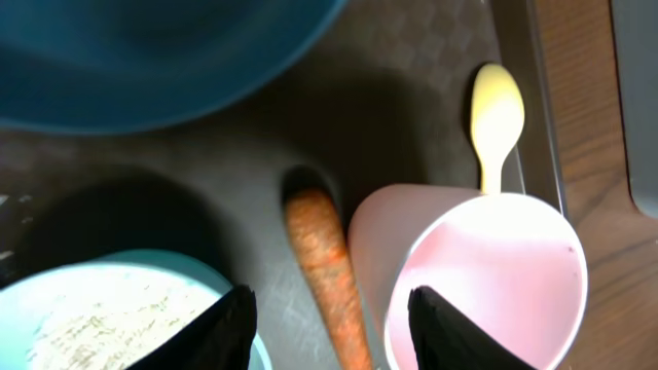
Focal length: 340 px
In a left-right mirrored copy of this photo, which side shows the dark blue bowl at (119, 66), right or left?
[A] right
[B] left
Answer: [A] right
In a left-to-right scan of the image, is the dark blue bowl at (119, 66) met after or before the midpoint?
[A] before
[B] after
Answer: [A] before
